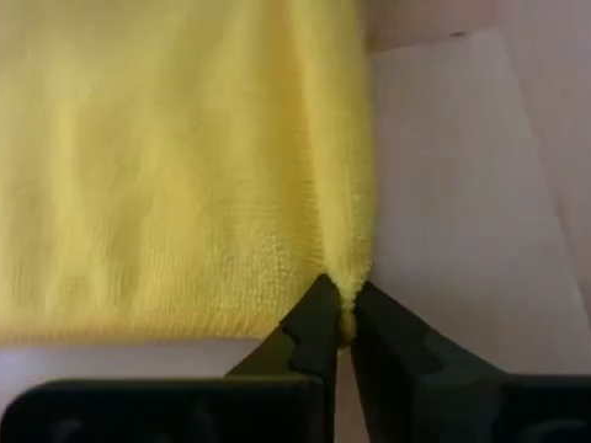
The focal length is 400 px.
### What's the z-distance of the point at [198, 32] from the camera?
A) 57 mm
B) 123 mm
B) 123 mm

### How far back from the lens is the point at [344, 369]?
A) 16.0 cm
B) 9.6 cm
B) 9.6 cm

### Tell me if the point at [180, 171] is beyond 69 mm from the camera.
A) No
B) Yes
B) Yes

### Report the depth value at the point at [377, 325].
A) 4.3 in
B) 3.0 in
B) 3.0 in

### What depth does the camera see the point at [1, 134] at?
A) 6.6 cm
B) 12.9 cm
B) 12.9 cm

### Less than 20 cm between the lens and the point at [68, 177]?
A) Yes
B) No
A) Yes

